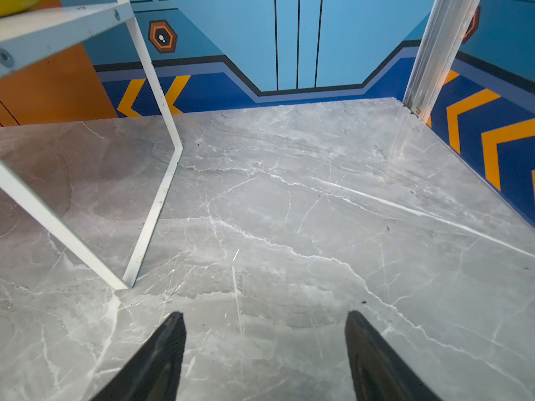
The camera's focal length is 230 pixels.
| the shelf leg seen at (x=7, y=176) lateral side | Left |
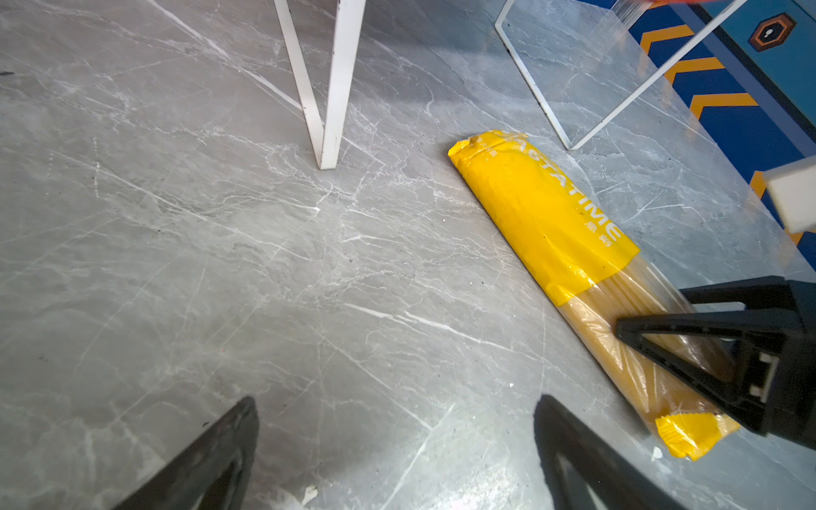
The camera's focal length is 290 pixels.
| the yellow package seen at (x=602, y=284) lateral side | Right |
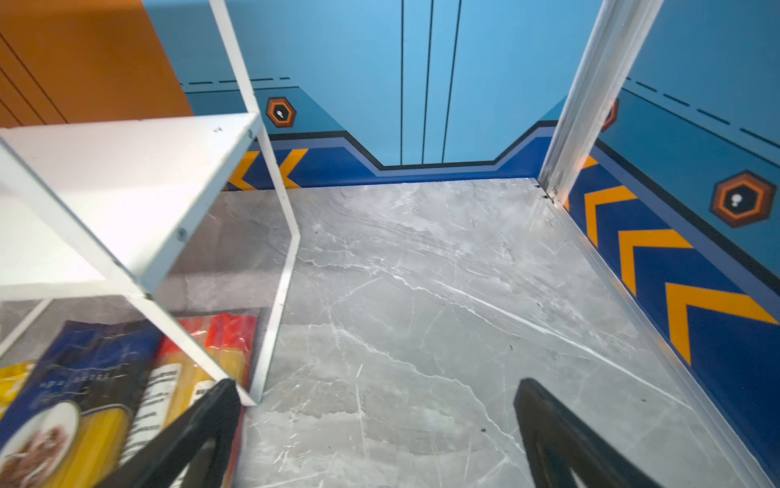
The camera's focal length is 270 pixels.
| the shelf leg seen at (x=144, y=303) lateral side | Left |
